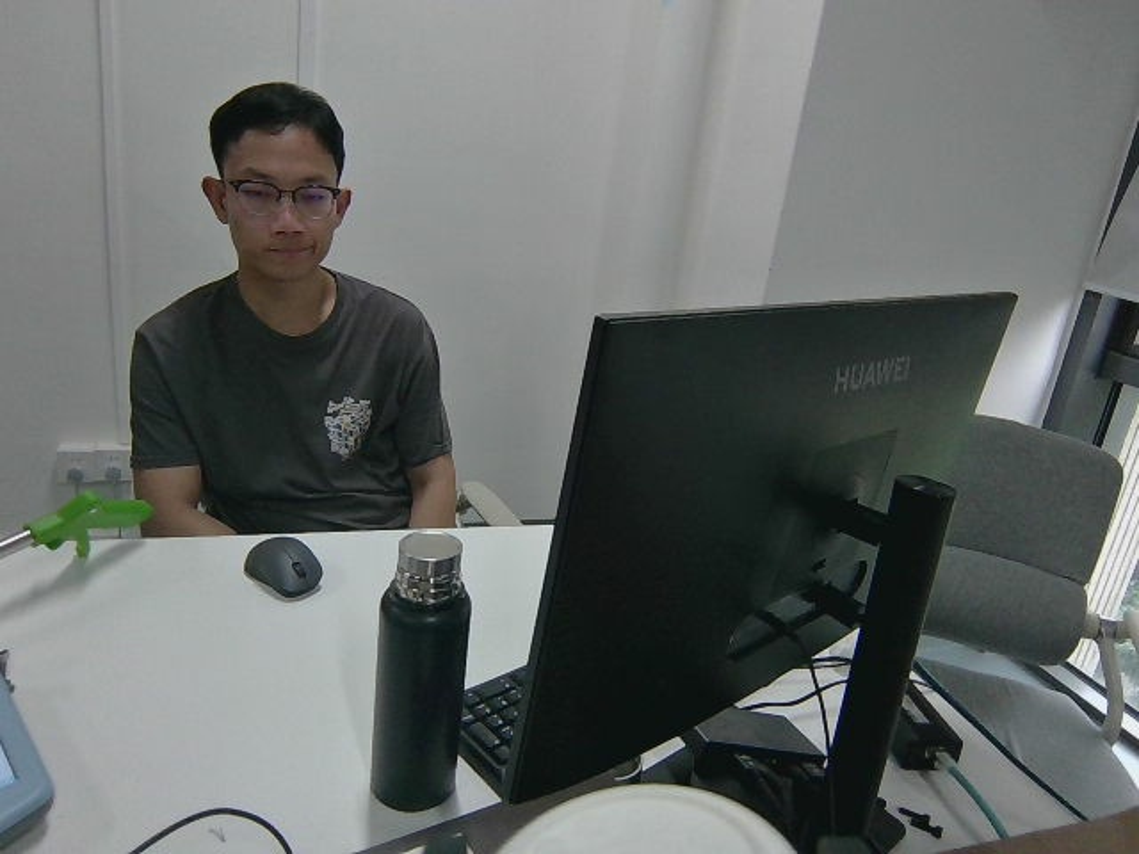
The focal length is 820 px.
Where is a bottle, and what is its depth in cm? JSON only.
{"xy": [424, 605], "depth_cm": 61.6}
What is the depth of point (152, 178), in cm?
194.2
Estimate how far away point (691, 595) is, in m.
0.53
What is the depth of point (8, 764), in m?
0.62
